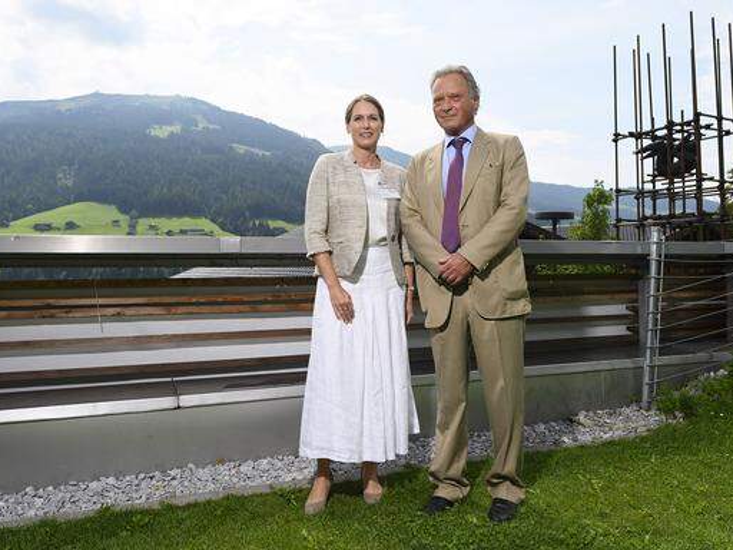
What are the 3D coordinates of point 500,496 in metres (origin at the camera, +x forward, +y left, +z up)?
(3.33, -0.66, -1.09)

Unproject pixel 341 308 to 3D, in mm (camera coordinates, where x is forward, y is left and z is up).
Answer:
(3260, 120, -162)

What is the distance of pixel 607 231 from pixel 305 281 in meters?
21.8

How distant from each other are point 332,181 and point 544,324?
13.0 ft

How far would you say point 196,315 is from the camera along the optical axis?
17.9ft

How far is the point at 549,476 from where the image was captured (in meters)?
3.96

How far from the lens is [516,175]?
131 inches

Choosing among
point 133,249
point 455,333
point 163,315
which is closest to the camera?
point 455,333

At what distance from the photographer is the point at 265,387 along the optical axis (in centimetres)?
482

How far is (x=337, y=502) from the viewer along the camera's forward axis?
3559mm

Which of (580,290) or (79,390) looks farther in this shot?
(580,290)

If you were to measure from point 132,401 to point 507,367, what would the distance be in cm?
252

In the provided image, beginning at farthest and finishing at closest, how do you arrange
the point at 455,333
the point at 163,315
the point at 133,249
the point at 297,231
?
the point at 297,231
the point at 163,315
the point at 133,249
the point at 455,333

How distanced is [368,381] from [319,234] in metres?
0.76

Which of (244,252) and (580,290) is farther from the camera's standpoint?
(580,290)

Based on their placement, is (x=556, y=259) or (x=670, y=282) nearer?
(x=556, y=259)

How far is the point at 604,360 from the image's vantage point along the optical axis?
6.07 meters

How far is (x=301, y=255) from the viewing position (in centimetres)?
507

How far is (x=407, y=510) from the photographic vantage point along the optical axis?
3406mm

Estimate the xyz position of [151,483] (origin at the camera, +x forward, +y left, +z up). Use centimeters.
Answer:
(430, 136, -132)

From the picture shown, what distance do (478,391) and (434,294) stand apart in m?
2.40

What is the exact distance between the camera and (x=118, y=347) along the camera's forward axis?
17.2 ft

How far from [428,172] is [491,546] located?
5.87 feet
